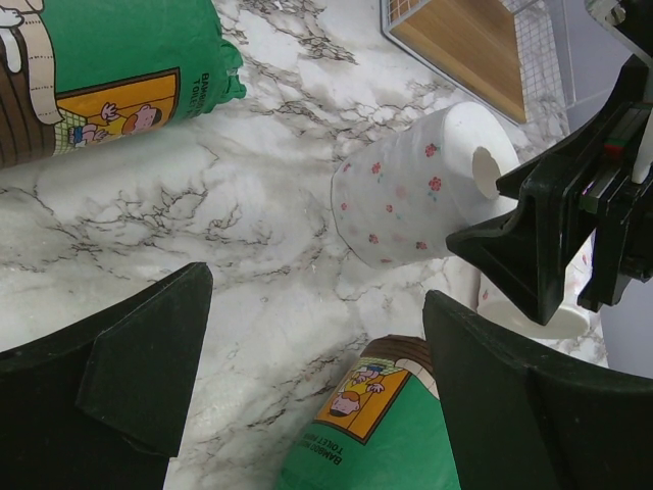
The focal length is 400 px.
For someone facing the camera, would it be right to tell them the white roll at (x=422, y=184) is on their left compared to the green roll at (x=96, y=71)?
Yes.
Suppose this photo were printed on window glass so it reads correctly from indoors. Seen from outdoors, is the green roll at (x=96, y=71) to the left or right of the white roll at (x=422, y=184)?
Right.
